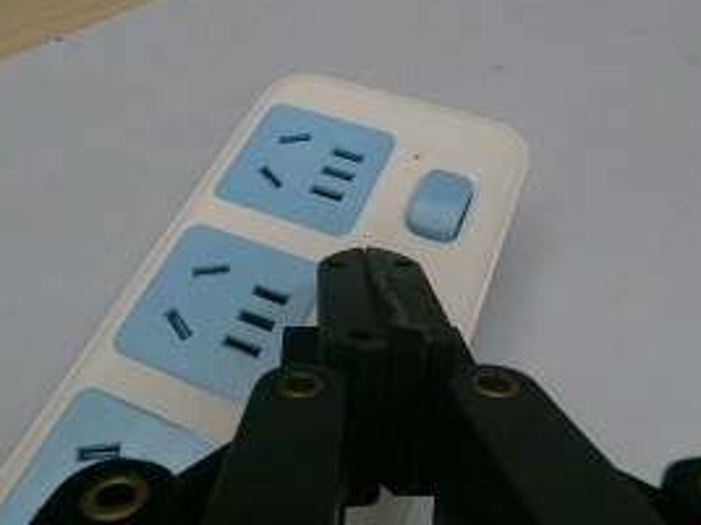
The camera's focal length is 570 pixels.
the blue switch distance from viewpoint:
12.5 cm.
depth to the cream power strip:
12.0 cm.
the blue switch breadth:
1.2 cm.
